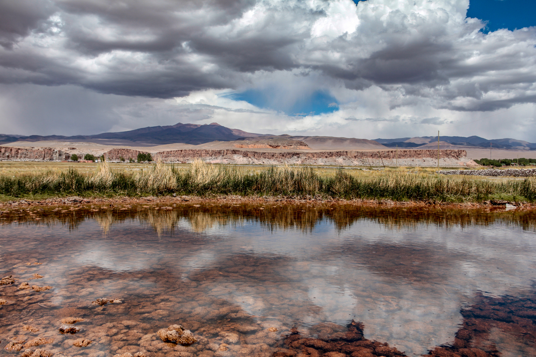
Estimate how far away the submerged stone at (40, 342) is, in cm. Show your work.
Edge pixels: (24, 345), (53, 338)
Real span ≈ 33.6 cm
Span in pixels = √((53 - 24)² + (345 - 338)²) = 30 px
Focal length ≈ 330 px
Depth = focal length · real span / span in pixels = 330 · 33.6 / 30 = 369.6 cm
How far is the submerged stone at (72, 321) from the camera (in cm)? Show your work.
Edge pixels: (60, 320), (84, 320)
Real span ≈ 29.5 cm
Span in pixels = 84 - 60 = 24 px
Depth = focal length · real span / span in pixels = 330 · 29.5 / 24 = 405.6 cm
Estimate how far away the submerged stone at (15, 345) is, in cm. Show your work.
Edge pixels: (4, 347), (22, 346)
Real span ≈ 20.1 cm
Span in pixels = √((22 - 4)² + (347 - 346)²) = 18 px
Depth = focal length · real span / span in pixels = 330 · 20.1 / 18 = 368.5 cm
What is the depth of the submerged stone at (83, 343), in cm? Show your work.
Edge pixels: (72, 343), (92, 341)
Real span ≈ 21.9 cm
Span in pixels = √((92 - 72)² + (343 - 341)²) = 20 px
Depth = focal length · real span / span in pixels = 330 · 21.9 / 20 = 361.3 cm
